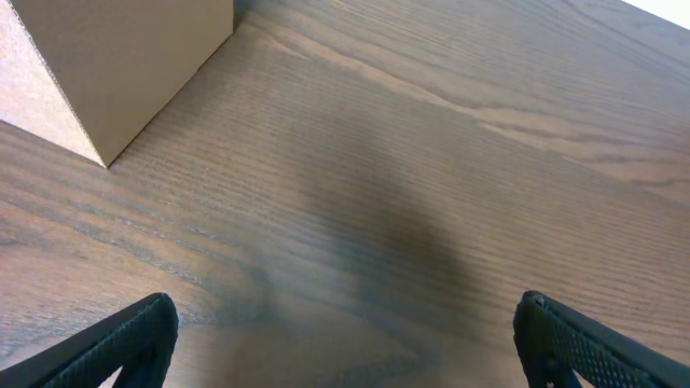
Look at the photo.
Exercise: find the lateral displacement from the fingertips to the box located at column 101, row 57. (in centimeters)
Left by 10.5 centimeters.
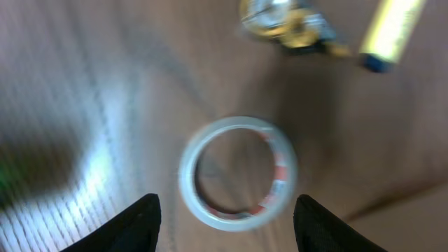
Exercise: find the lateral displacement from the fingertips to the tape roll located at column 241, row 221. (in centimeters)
Right by 1.4 centimeters.
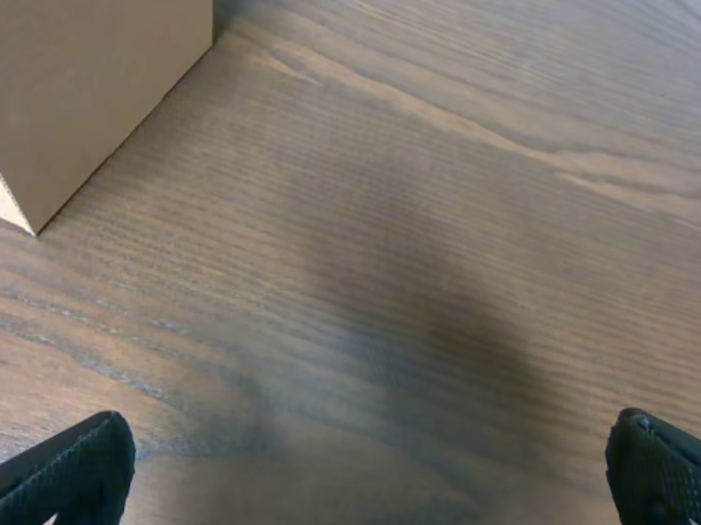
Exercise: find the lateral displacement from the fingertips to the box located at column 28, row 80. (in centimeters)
Left by 10.5 centimeters.
